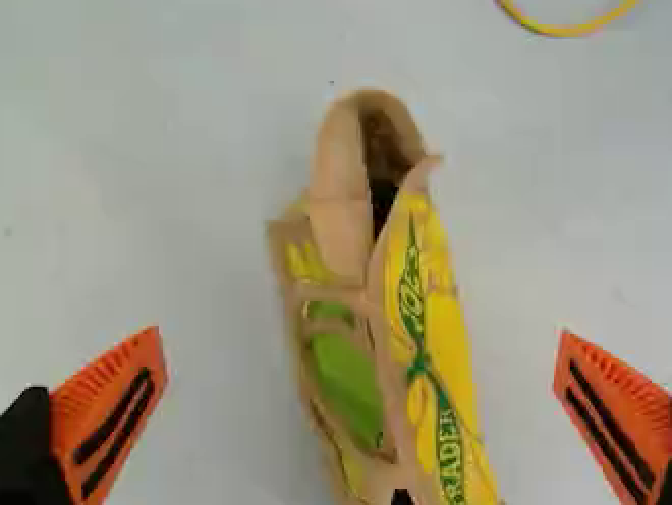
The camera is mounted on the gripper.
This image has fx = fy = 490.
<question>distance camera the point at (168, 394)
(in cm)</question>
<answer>about 68.9 centimetres</answer>
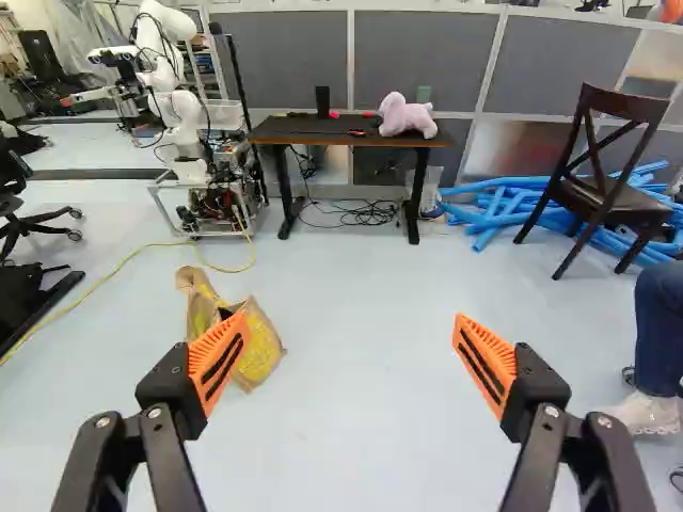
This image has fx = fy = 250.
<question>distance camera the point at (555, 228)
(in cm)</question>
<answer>about 177.9 centimetres</answer>
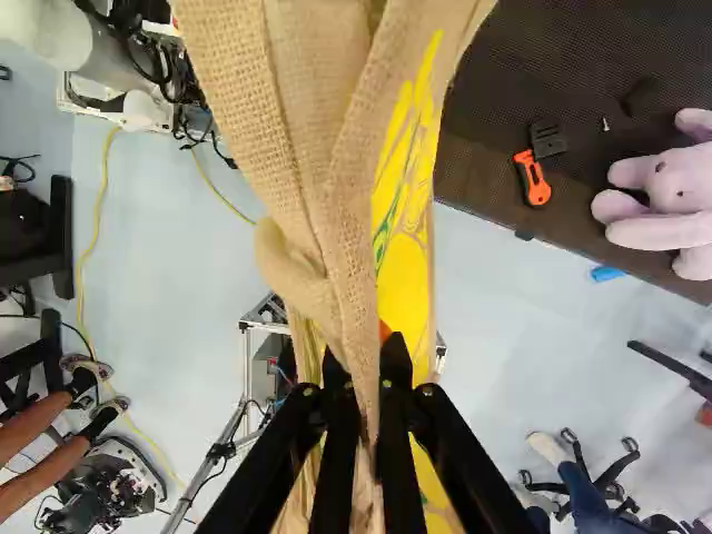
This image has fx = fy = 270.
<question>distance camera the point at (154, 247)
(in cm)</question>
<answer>about 120.9 centimetres</answer>
